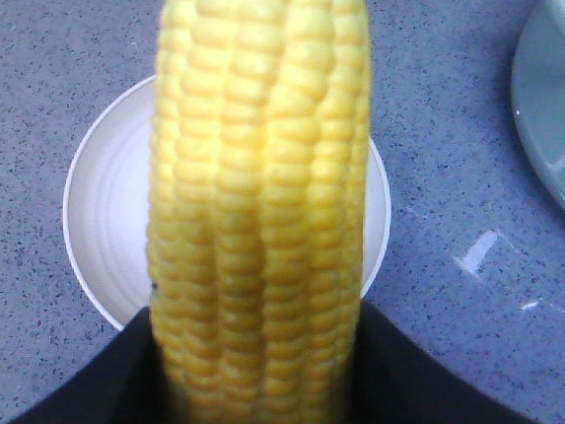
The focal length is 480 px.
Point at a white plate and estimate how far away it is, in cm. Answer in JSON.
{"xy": [105, 199], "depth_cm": 29.8}
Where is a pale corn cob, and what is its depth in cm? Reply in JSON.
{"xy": [260, 122], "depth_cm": 8.1}
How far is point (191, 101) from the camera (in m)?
0.08
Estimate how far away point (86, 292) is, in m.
0.26
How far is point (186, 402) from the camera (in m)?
0.10
